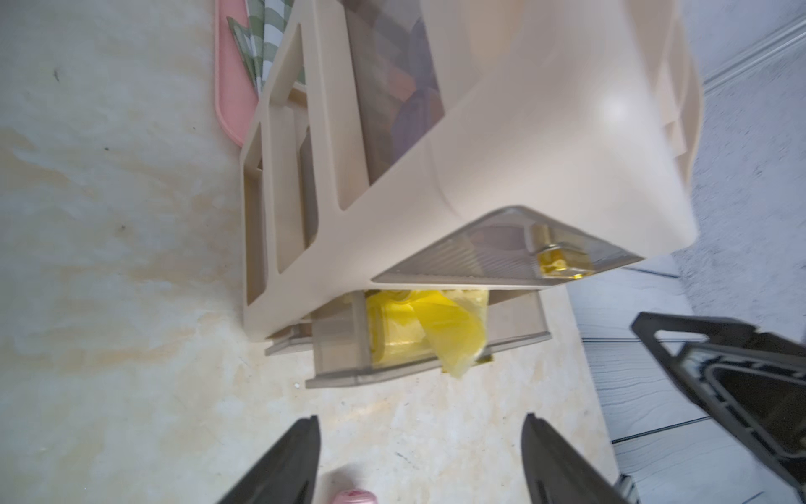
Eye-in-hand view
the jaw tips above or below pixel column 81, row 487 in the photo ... above
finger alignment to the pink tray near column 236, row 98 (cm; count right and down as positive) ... (-16, -10)
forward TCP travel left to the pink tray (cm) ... 24
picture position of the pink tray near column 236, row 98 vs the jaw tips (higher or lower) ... higher
